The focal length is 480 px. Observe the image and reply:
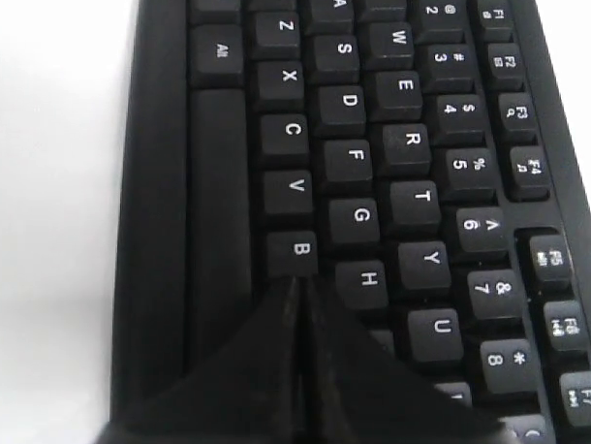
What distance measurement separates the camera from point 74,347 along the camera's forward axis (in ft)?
0.47

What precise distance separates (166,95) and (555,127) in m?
0.13

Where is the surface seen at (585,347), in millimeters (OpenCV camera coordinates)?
(81, 35, 136)

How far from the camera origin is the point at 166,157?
146 mm

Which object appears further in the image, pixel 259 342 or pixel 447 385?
pixel 447 385

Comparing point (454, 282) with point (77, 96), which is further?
point (77, 96)

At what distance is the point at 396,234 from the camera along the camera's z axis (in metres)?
0.14

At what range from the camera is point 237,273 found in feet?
0.44

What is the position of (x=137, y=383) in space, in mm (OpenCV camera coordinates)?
(-42, 42, 129)

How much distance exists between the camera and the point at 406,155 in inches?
5.79

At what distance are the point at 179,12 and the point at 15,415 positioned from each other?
0.434ft

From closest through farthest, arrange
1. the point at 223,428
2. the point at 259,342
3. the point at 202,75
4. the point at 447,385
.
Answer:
the point at 223,428, the point at 259,342, the point at 447,385, the point at 202,75

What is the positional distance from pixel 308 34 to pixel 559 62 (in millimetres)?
104

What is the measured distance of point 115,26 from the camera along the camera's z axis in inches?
6.74

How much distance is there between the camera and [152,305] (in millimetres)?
134

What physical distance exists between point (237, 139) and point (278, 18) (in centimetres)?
4.6

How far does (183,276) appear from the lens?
13.6cm

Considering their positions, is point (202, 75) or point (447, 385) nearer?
point (447, 385)

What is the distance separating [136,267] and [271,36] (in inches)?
3.33

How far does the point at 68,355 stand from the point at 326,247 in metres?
0.08

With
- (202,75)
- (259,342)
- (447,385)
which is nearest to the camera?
(259,342)

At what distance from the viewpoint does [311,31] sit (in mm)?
158

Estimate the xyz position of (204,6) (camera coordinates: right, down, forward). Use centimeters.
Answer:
(-3.0, -7.2, 15.7)
